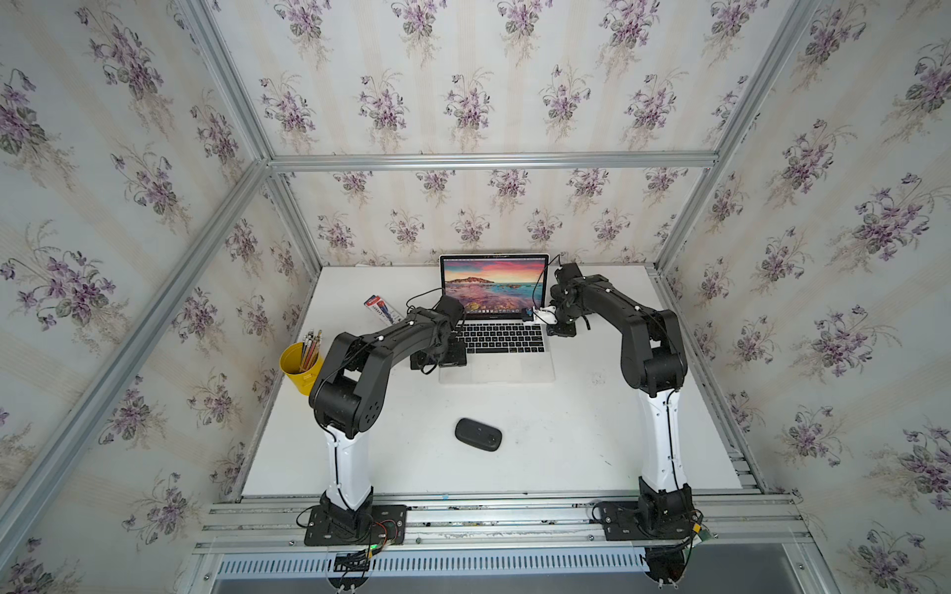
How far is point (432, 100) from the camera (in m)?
0.881
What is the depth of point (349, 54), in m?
0.803
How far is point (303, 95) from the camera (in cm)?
86.0
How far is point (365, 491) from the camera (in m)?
0.644
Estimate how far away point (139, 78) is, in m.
0.619
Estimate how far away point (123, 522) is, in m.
0.585
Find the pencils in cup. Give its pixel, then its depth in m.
(311, 346), 0.840 m
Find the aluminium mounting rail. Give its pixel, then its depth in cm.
(226, 527), 75.3 cm
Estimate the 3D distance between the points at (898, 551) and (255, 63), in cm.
153.0
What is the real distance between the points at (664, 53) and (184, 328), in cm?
117.6
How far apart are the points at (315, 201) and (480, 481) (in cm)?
90.5
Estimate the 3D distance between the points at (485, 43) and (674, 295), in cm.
94.6
